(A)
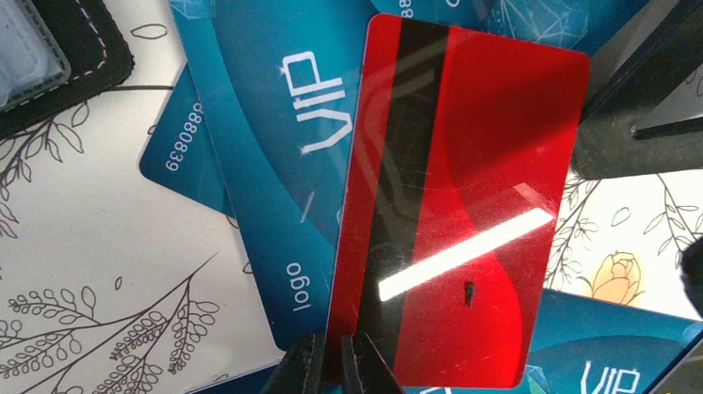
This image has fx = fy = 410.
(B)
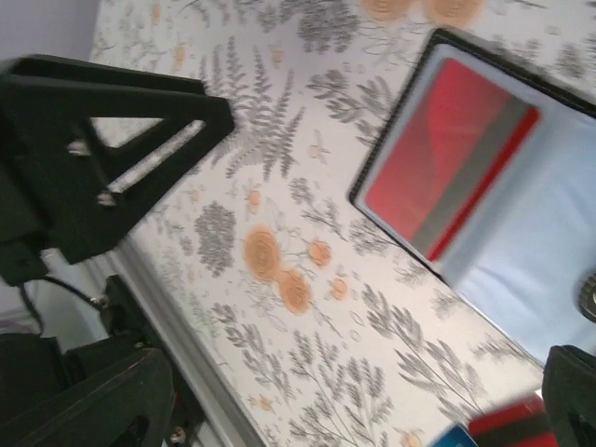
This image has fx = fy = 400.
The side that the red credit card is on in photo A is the right.
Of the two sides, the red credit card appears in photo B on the right.
